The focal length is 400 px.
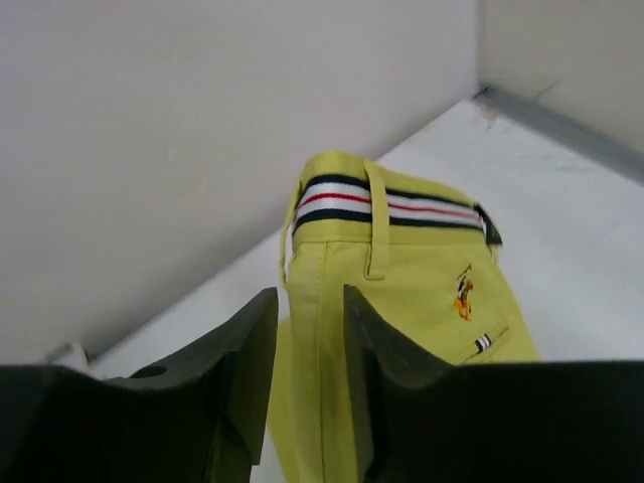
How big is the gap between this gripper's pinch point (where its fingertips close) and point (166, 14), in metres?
0.335

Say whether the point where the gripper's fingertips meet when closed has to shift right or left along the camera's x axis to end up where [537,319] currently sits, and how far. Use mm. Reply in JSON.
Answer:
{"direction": "right", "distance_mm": 220}

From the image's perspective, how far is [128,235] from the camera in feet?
1.588

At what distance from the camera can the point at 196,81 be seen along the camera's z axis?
1.331 ft

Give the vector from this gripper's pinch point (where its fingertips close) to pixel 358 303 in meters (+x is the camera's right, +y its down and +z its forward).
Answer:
(0.016, 0.000, -0.023)

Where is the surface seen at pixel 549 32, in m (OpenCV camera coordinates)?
(0.297, -0.278, 0.516)

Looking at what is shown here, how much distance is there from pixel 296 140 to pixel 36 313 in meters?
0.392

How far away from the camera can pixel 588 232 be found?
0.432 meters

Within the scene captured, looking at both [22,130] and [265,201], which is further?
[265,201]

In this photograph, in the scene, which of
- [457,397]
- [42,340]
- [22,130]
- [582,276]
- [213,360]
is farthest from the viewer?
[42,340]

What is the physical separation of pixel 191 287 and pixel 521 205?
0.452 m

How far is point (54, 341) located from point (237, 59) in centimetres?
44.4

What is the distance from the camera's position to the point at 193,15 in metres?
0.366

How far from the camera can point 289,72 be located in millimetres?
451

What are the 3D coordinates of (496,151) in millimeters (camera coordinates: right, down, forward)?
(231, -125, 530)

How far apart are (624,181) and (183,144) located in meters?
0.506

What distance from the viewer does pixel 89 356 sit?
1.747ft

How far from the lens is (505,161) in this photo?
0.517 meters

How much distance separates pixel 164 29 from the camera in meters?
0.361

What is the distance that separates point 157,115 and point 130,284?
0.244 meters

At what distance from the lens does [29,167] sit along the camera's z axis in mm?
379

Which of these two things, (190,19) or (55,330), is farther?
(55,330)

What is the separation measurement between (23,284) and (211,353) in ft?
1.611

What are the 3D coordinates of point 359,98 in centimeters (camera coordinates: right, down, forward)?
(4.7, -19.3, 52.3)

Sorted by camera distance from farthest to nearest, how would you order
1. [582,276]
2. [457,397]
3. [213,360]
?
[582,276] → [213,360] → [457,397]

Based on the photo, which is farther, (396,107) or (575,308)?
(396,107)

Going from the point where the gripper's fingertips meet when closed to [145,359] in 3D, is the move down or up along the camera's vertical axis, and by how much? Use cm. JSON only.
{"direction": "down", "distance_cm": 12.8}
